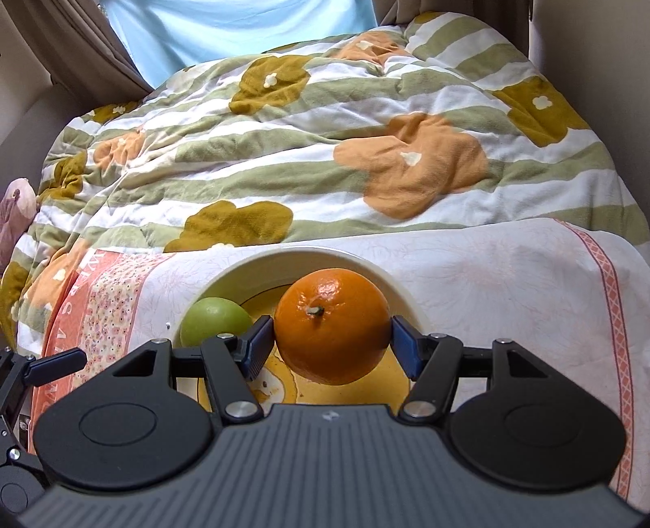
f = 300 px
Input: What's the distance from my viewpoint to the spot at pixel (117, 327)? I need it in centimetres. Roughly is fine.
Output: Close to 27 centimetres.
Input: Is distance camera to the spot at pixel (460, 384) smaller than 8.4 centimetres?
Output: No.
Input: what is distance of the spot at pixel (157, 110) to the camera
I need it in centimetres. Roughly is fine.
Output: That's 93 centimetres.
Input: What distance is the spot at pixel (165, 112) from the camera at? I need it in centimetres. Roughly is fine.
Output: The spot at pixel (165, 112) sits about 87 centimetres away.
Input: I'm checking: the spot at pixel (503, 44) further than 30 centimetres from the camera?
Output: Yes.
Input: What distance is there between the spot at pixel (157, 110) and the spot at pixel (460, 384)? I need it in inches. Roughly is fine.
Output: That's roughly 48 inches.
